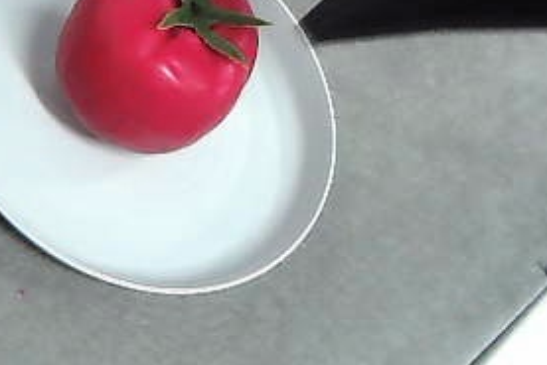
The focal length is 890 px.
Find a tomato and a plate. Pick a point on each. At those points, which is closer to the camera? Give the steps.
Tomato: pixel (156, 52), depth ≈ 34.0 cm
Plate: pixel (137, 227), depth ≈ 37.9 cm
Depths: 34.0 < 37.9
Closer: tomato
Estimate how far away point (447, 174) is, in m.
0.47
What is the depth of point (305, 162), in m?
0.42
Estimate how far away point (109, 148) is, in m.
0.39
